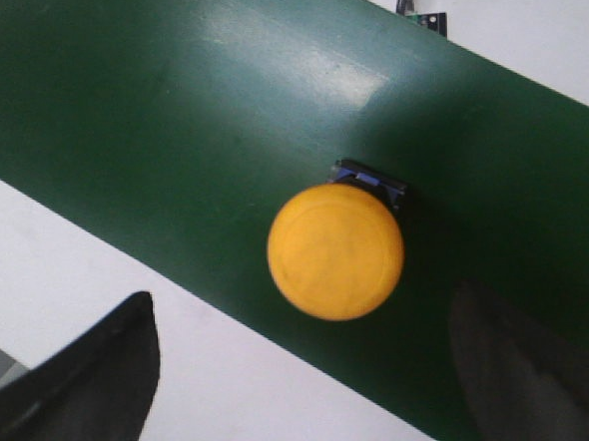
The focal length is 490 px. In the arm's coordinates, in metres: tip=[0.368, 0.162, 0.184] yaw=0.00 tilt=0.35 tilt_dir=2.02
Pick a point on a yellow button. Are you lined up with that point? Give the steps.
Yellow button: at (335, 243)
Going straight down, the gripper lands at: (317, 312)
Gap right in the picture ≈ 0.005 m
Gap up in the picture ≈ 0.018 m
Picture right, in the arm's axes = (cos(yaw), sin(yaw)) = (cos(0.00), sin(0.00)) = (1.000, 0.000)
Picture up, in the arm's axes = (-sin(yaw), cos(yaw)) = (0.000, 1.000)
Move = gap right · picture right + gap up · picture up = 0.005 · (1.000, 0.000) + 0.018 · (0.000, 1.000) = (0.005, 0.018) m
New position = tip + move = (0.368, 0.162) + (0.005, 0.018) = (0.373, 0.180) m
Length of the move = √(0.005² + 0.018²) = 0.019 m
Lined up (within 0.02 m)? 0.019 < 0.02, so yes
